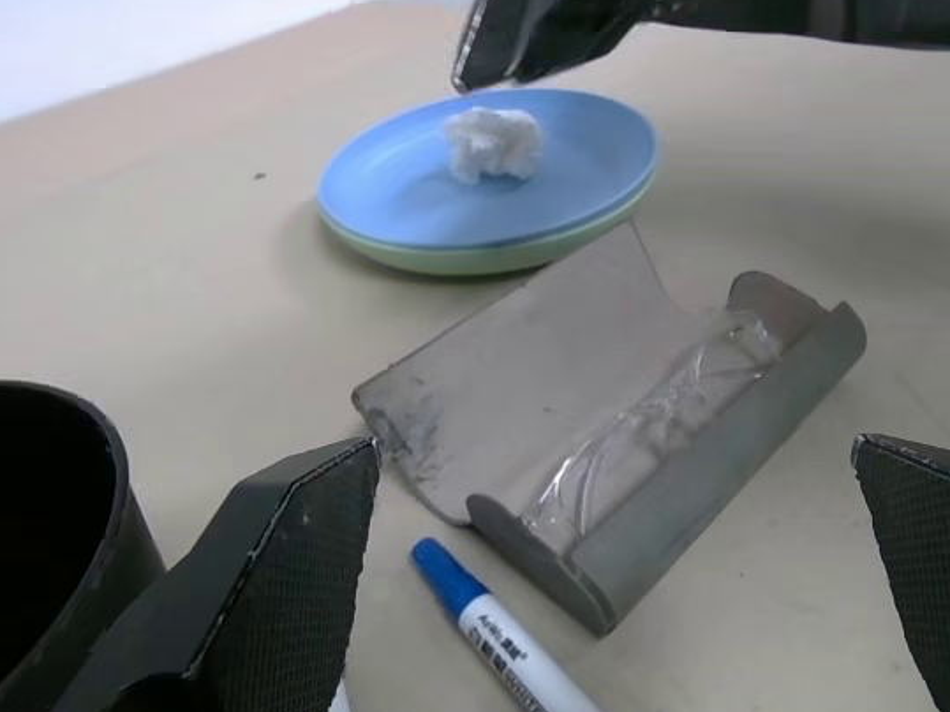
In the real world, the longest dimension of the crumpled white tissue at (487, 138) is about 5 cm.
In this photo, of the mint green plate at (504, 254) and the crumpled white tissue at (487, 138), the one closer to the camera is the mint green plate.
The width across the crumpled white tissue at (487, 138) works out to 4 cm.
